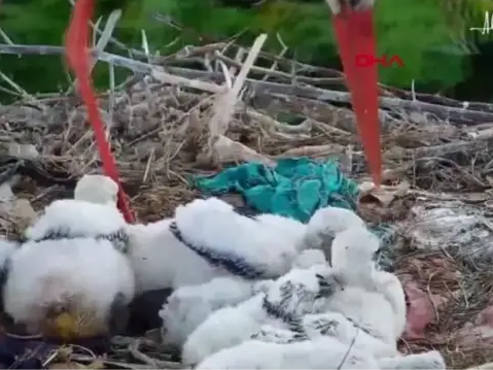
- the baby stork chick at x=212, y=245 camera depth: 206 centimetres
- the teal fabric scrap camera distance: 214 centimetres
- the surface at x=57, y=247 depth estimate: 204 centimetres
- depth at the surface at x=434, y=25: 206 centimetres
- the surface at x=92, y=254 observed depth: 204 centimetres
